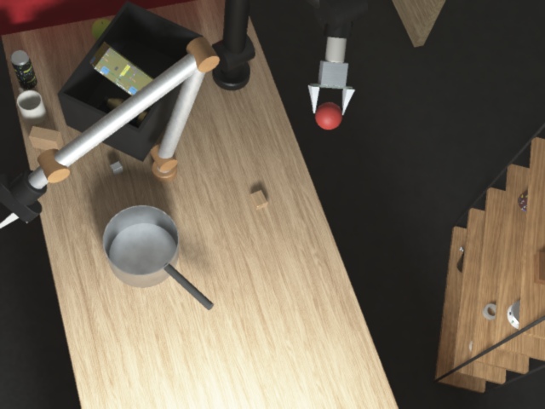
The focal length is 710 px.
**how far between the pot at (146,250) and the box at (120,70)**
Roughly 0.50 meters in a straight line.

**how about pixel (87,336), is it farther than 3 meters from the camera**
No.

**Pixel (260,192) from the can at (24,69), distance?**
Roughly 0.78 meters.

